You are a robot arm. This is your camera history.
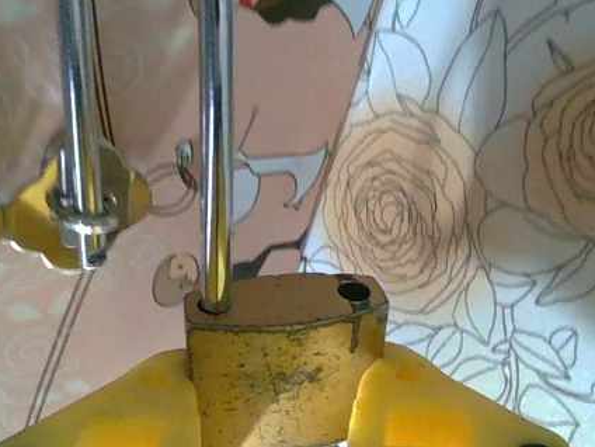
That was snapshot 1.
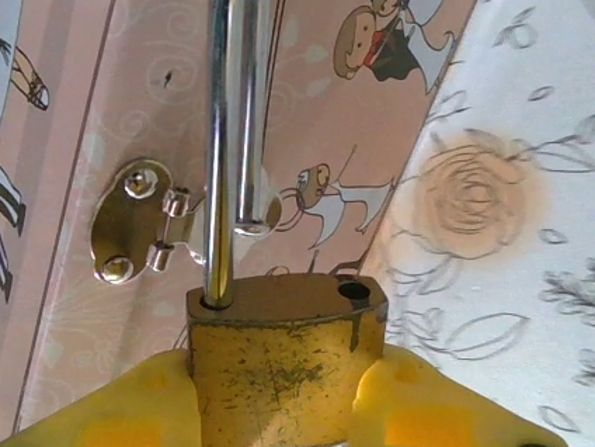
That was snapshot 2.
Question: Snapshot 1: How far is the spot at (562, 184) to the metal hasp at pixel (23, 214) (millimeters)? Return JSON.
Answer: {"answer_mm": 83}

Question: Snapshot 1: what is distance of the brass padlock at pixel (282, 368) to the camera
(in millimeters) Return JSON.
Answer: {"answer_mm": 86}

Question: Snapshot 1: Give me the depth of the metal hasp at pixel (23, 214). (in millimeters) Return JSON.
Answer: {"answer_mm": 86}

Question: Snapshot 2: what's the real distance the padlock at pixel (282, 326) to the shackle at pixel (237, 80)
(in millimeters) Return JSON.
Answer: {"answer_mm": 37}

